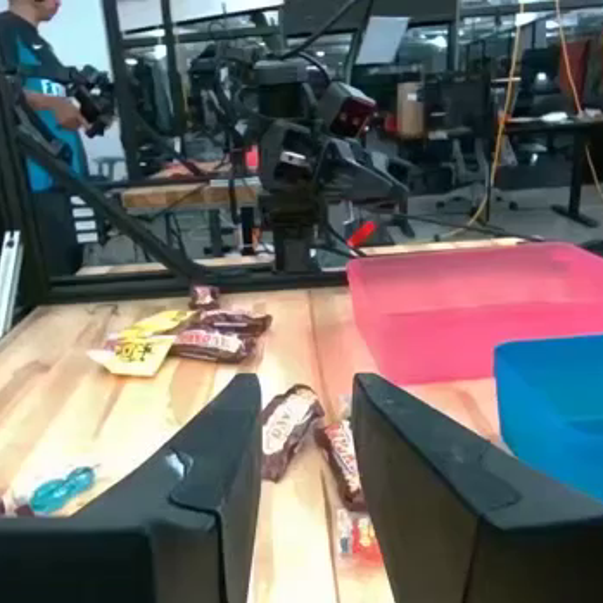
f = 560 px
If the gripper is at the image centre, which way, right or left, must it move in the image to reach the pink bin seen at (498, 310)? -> right
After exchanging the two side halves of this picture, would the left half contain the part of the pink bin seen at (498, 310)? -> yes
